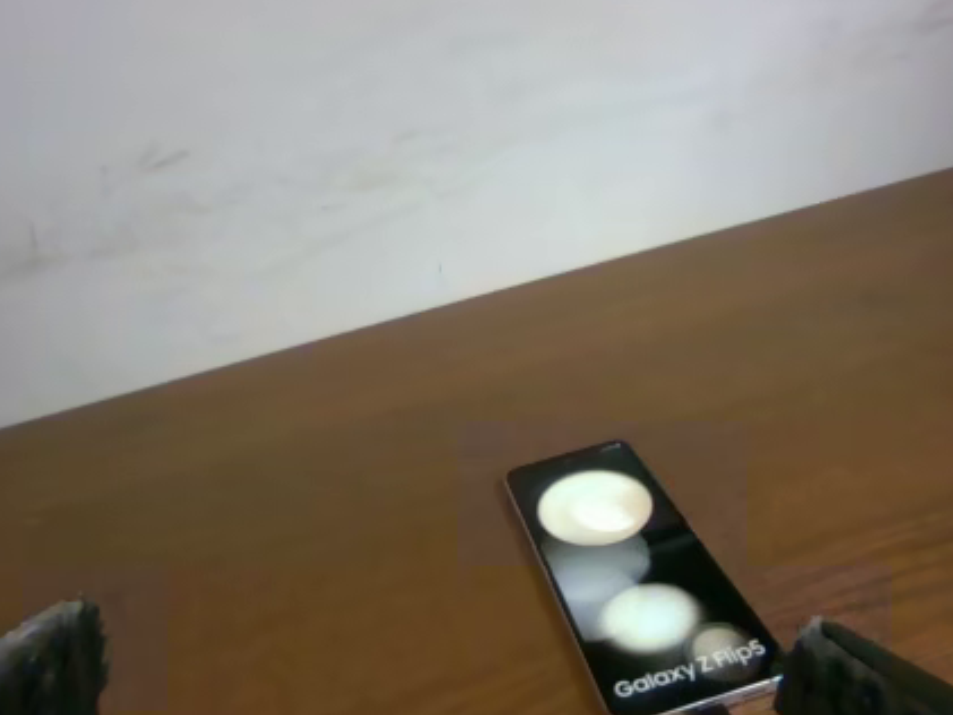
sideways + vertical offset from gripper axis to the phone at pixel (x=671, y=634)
The sideways and vertical offset from the gripper's axis to the phone at pixel (x=671, y=634) is 8.5cm to the right and 14.1cm down.
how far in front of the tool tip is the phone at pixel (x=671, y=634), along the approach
Something like 14.8cm.
